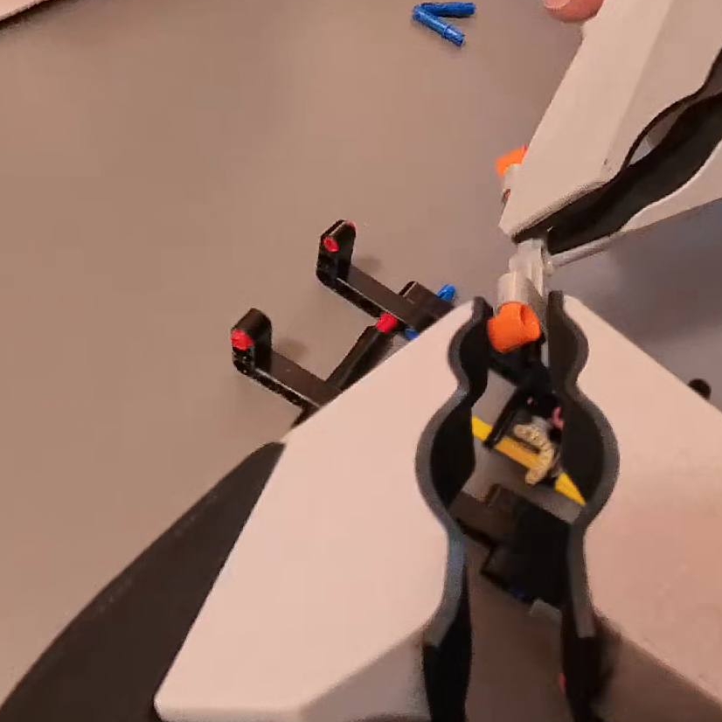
Q1. How far are the small grey connector at [523, 278] and point [97, 453] from each other (centimetres)? Number only.
A1. 11.7

Q2. Point [299, 475] and the small grey connector at [523, 278]: which one is nearer to the camera?
A2. point [299, 475]

Q3. So how far away from us is point [72, 121] in this picture (centimetres)? Number only.
A3. 25.0

Q4. How far back from the lens is point [177, 568] (centimetres)? Number only.
A4. 8.2

Q5. How much distance separates the camera from point [97, 453] (centimetres)? Number only.
A5. 19.6

Q6. I want the one farther from the camera, point [637, 45] or point [465, 713].
A6. point [465, 713]

Q7. How much distance separates the camera from point [657, 675] (centimetres)? Number only.
A7. 6.0

